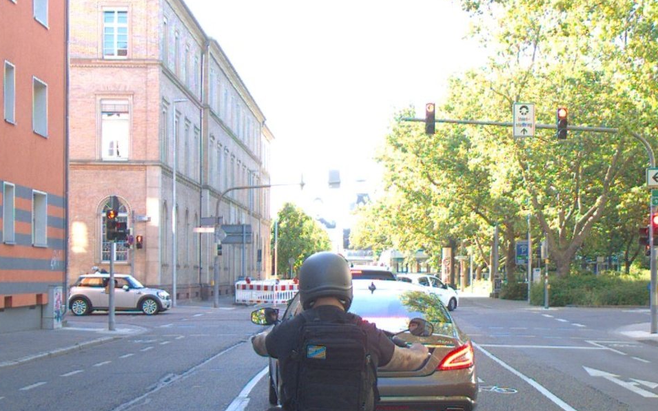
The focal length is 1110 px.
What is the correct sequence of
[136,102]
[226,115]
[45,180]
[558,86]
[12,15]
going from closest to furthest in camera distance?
[12,15] < [45,180] < [136,102] < [558,86] < [226,115]

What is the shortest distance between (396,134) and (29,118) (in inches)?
1875

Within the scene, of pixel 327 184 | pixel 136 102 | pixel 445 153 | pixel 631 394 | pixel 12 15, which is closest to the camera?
pixel 631 394

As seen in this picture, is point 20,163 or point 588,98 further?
point 588,98

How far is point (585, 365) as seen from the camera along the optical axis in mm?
18925

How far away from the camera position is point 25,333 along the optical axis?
2745cm

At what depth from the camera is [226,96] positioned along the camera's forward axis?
70.5 meters

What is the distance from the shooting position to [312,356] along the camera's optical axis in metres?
4.82

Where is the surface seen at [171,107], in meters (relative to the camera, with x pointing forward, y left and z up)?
(52.05, 7.24, 4.27)

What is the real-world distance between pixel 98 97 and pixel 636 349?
3114 cm

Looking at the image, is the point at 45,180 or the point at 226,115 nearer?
the point at 45,180

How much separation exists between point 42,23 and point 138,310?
507 inches

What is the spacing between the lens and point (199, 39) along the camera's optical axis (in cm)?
5990

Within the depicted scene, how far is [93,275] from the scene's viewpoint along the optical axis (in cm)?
4044

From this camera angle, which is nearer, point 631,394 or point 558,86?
point 631,394

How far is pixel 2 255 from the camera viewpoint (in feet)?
85.8

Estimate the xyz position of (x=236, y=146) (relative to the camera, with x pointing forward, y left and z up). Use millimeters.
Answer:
(75543, 6172, 3773)

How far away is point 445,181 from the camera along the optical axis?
237ft

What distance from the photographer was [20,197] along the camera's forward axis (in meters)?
27.5

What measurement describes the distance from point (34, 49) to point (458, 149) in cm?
4411

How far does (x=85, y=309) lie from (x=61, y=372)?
22.7 m

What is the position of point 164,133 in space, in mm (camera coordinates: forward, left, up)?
(51162, 7451, 3062)

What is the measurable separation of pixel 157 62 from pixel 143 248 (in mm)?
7669
